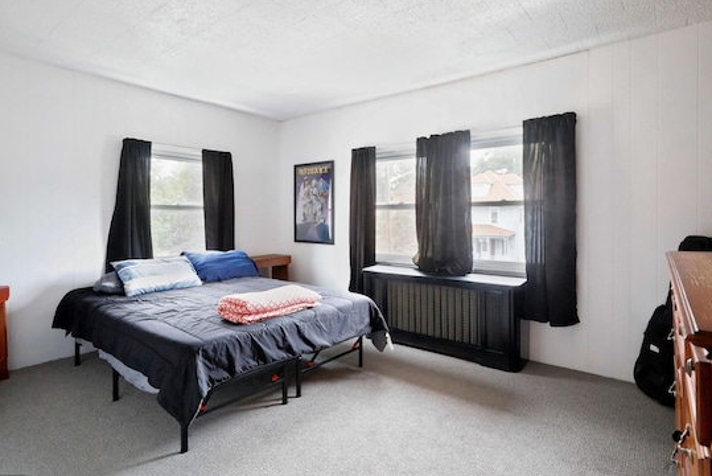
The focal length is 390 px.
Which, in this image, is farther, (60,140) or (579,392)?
(60,140)

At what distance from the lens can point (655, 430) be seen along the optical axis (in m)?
2.31

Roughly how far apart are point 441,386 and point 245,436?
1438 millimetres

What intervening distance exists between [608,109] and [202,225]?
4.12 meters

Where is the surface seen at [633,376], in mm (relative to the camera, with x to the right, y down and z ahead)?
(2051, 1015, 2920)

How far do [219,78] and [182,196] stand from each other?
55.9 inches

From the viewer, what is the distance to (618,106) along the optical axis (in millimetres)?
2904

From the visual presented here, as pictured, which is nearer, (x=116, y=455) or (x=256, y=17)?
(x=116, y=455)

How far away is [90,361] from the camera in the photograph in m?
3.47

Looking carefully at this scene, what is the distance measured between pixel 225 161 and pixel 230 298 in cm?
237

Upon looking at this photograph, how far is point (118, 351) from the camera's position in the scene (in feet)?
8.44

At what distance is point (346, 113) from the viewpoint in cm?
460

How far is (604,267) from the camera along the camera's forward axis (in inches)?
120

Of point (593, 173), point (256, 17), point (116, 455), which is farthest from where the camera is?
point (593, 173)

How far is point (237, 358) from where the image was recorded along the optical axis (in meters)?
2.32

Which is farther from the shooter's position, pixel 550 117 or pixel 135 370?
pixel 550 117

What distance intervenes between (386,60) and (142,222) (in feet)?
9.22

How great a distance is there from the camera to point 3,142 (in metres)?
3.15

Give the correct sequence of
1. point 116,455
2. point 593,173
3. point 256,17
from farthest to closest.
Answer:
point 593,173, point 256,17, point 116,455

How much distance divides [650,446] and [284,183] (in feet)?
14.6

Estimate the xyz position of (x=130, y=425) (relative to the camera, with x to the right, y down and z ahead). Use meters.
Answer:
(-1.38, 1.13, 2.42)

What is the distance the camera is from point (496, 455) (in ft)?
6.94

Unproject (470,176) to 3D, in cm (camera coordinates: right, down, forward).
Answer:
(108, -59, 365)
